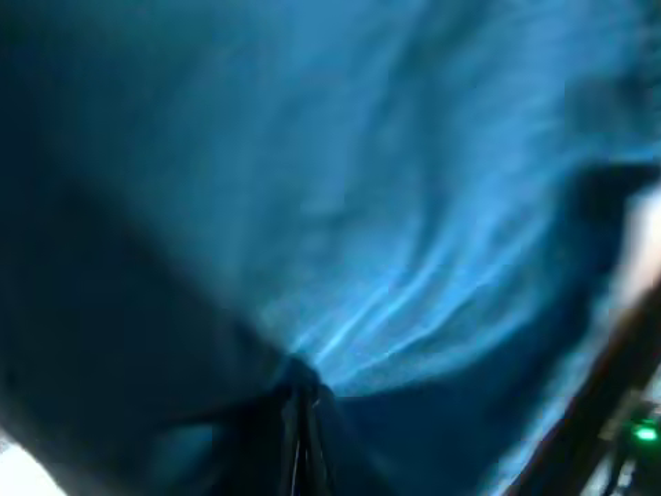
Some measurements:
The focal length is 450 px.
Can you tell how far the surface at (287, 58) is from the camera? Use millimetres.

106

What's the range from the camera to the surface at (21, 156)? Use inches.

2.9

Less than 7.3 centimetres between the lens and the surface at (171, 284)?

nope

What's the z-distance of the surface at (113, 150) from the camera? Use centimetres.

8.4

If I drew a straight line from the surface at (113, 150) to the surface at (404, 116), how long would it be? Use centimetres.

8.7

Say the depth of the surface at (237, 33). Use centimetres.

9.6

